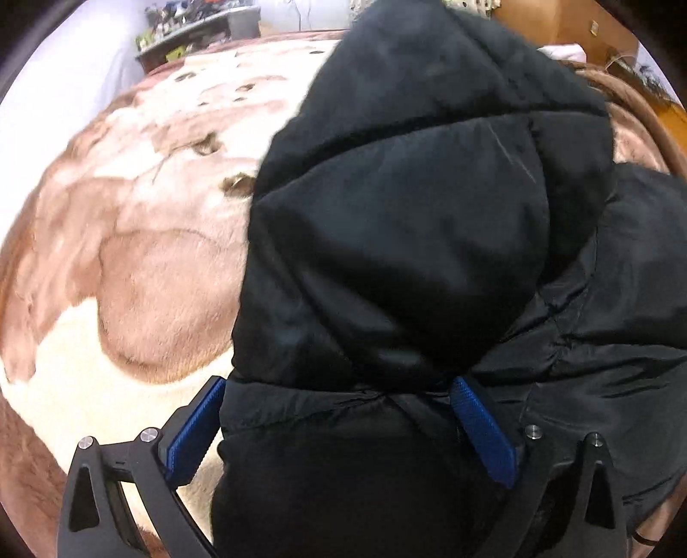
The spot at pixel 166,300 and the spot at pixel 168,143: how much farther off is the second one, in inches?
Answer: 3.3 in, approximately.
Guess how far the spot at pixel 149,342 is from the lens. (in inches)
Answer: Around 5.9 in.
Say how far the spot at pixel 149,342 is from the spot at pixel 166,300. (in inches)
Answer: Just about 1.3 in.
How far apart, point to point, are the spot at pixel 206,418 and the spot at pixel 168,143, in inches?
Answer: 13.7 in or so.
